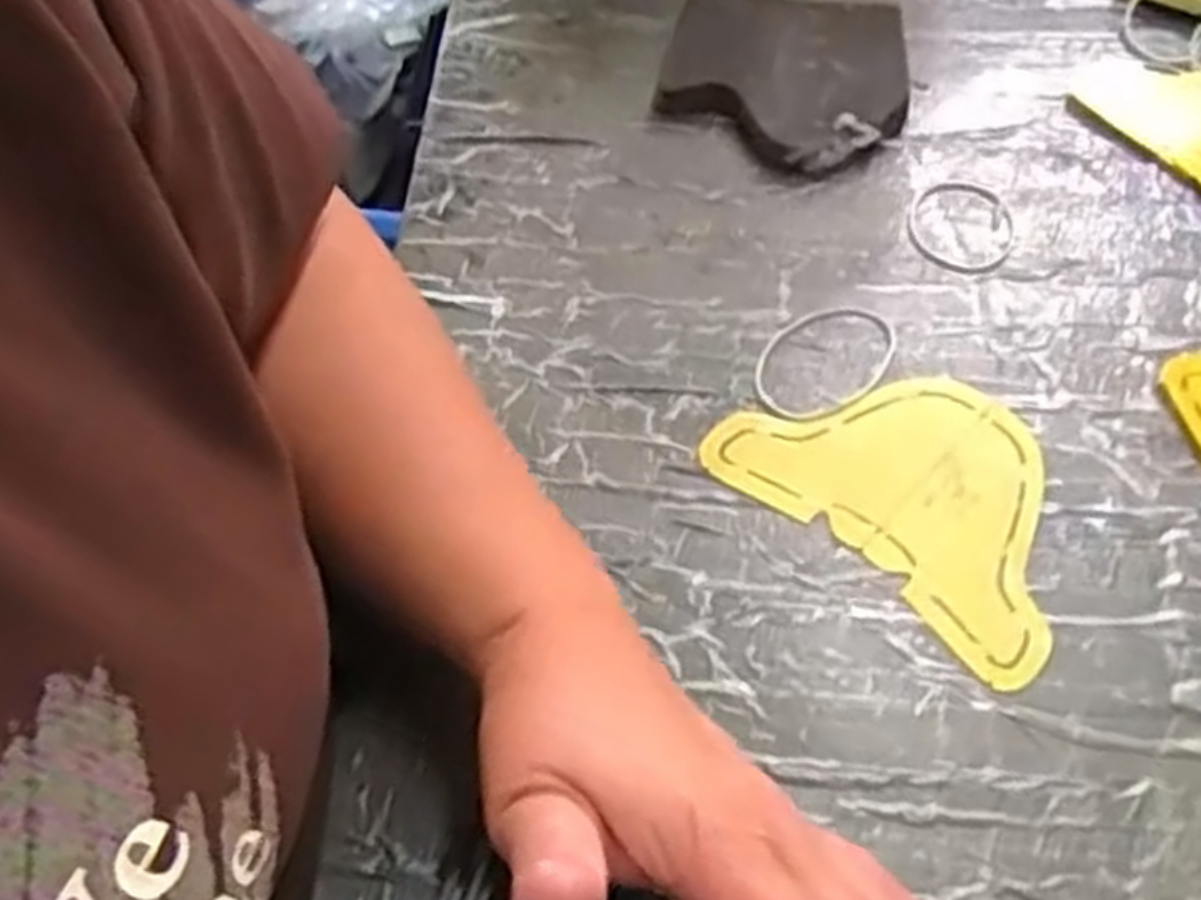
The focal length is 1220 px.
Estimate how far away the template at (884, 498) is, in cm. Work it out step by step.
Edges: (715, 424), (1042, 671)
Actual size ≈ 15.4 cm
Size in the image = √((1042 - 715)² + (671 - 424)²) = 410 px
Distance = focal length · actual size / size in the image = 1220 · 15.4 / 410 = 45.8 cm
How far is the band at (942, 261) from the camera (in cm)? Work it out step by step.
Edges: (905, 227), (1014, 227)
Actual size ≈ 4.7 cm
Size in the image = 1014 - 905 = 109 px
Distance = focal length · actual size / size in the image = 1220 · 4.7 / 109 = 52.6 cm
